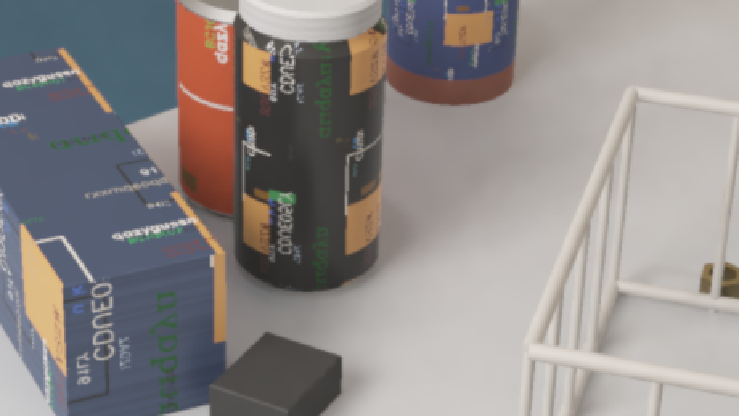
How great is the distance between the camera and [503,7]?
1.181m

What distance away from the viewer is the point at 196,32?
1047 millimetres

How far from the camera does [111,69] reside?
2580mm

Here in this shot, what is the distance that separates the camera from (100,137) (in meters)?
1.003

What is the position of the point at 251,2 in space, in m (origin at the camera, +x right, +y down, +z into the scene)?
(-0.050, -0.088, 0.975)

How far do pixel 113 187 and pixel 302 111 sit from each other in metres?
0.088

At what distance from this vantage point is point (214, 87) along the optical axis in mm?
1054

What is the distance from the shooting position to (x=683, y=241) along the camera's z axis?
1086 millimetres

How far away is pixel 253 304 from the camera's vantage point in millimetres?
1027

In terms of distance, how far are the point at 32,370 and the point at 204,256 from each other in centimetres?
10.3

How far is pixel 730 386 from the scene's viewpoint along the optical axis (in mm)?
797

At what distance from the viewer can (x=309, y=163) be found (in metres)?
0.996

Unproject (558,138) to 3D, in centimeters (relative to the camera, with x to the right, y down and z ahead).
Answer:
(9.7, -3.6, 117.1)

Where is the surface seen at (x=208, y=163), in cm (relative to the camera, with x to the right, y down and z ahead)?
(-7.6, -2.1, 107.7)
